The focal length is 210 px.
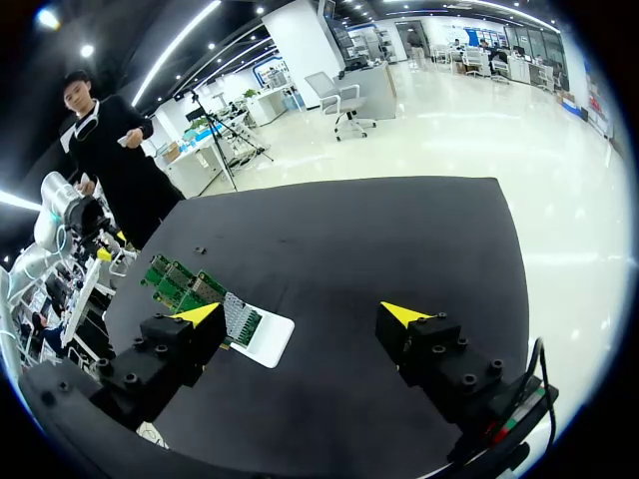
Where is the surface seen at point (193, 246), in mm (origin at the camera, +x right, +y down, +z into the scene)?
(-334, 40, 552)

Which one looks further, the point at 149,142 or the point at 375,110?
the point at 149,142

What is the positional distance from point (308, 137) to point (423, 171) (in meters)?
1.99

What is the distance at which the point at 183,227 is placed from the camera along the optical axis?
673 mm

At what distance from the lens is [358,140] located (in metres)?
2.32

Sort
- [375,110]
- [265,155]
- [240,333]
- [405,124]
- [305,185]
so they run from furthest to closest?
[265,155] → [375,110] → [405,124] → [305,185] → [240,333]

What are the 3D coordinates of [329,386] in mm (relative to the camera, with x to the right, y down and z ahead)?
(27, 187, 207)

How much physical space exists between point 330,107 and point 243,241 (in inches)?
92.48

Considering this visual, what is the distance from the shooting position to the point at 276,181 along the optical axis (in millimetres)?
2395

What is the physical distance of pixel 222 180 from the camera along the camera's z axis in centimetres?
312.5

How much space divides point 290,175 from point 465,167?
1.84 m

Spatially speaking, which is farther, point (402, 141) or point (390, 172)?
point (402, 141)

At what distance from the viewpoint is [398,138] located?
6.678 feet

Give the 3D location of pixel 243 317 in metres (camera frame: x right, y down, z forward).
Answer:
(-0.083, 0.108, 0.247)

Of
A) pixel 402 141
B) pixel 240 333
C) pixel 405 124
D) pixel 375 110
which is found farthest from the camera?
pixel 375 110

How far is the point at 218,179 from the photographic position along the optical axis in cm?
324.3

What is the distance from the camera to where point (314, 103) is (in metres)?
3.91

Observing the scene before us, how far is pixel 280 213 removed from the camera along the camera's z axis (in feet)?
1.57

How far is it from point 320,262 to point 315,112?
14.564 ft

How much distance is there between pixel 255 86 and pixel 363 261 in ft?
22.00

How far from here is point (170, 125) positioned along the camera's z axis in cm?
395.5

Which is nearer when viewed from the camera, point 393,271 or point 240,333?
point 240,333

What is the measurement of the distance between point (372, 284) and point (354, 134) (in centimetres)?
263.5
